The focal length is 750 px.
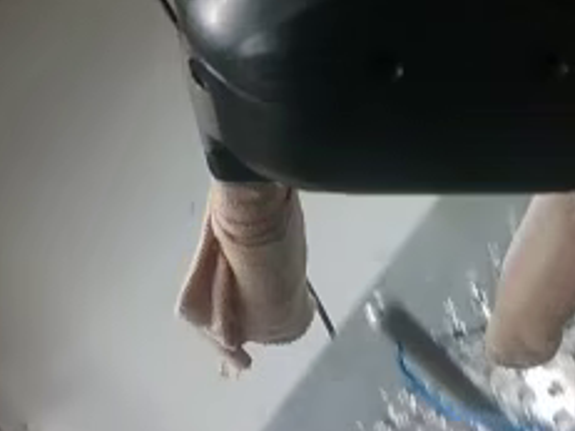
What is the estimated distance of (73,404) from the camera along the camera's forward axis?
4.695 feet

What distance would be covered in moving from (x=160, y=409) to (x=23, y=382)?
0.33 meters

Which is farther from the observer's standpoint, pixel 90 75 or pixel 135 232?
pixel 90 75

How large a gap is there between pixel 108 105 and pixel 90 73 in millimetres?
145

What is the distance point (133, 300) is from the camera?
1486mm

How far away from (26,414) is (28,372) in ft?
0.29

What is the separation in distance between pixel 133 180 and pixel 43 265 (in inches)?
10.10

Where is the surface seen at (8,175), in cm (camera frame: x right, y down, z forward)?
(-64.7, -9.0, 186.2)

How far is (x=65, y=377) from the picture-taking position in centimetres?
147.0

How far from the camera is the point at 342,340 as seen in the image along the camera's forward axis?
1.361 feet

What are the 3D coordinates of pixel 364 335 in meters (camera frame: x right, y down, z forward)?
(0.042, 0.066, 0.410)

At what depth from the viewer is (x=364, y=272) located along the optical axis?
1.27 metres

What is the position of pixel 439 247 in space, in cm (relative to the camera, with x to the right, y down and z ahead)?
(8.4, 1.8, 41.4)

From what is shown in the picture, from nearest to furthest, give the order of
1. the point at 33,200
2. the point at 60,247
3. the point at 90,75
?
the point at 60,247 < the point at 33,200 < the point at 90,75

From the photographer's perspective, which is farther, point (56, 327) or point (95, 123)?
point (95, 123)

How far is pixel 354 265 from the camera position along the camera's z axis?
1284mm

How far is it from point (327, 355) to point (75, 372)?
1.15 m

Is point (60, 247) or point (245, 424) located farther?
point (60, 247)

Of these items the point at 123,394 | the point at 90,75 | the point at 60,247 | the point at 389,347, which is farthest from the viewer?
the point at 90,75

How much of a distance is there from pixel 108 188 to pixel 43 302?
27.5 cm

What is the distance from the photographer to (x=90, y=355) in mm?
1469

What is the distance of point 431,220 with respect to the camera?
425 millimetres

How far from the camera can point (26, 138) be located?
1908mm
